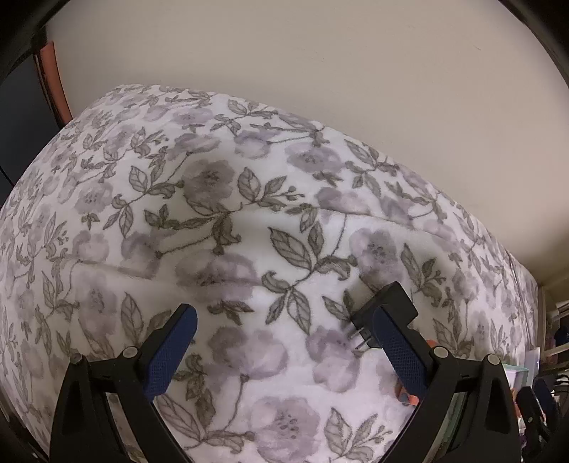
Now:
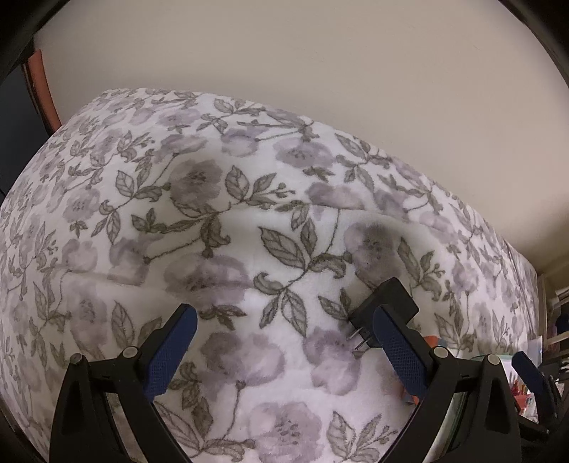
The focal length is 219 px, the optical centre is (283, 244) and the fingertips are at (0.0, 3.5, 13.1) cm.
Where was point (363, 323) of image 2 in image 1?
[364, 324]
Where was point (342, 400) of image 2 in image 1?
[341, 398]
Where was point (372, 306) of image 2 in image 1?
[373, 307]
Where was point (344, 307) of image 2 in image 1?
[347, 308]
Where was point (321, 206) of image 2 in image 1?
[329, 210]
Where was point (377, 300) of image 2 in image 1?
[378, 302]
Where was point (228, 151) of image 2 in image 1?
[241, 153]
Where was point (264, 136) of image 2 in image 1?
[276, 140]
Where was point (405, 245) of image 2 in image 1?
[408, 252]
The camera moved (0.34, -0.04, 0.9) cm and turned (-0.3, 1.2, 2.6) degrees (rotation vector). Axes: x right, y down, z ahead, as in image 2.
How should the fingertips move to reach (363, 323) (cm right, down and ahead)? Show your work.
Same point in image 1: (364, 324)
Lens distortion: too large to triangulate
Depth: about 16.1 cm
Right of the camera: about 6.5 cm
Down from the camera: about 6.4 cm
Offset = (right, down, depth) - fingertips = (6.5, 6.4, 16.1) - (0.0, 3.5, 13.1) = (6.5, 2.9, 3.0) cm
Is that point where the fingertips would close? no
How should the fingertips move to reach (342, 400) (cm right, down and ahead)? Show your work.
Same point in image 1: (341, 398)
Lens distortion: too large to triangulate
Depth: about 14.9 cm
Right of the camera: about 5.1 cm
Down from the camera: about 13.4 cm
Offset = (right, down, depth) - fingertips = (5.1, 13.4, 14.9) - (0.0, 3.5, 13.1) = (5.1, 9.9, 1.8) cm
Is that point where the fingertips would close? no
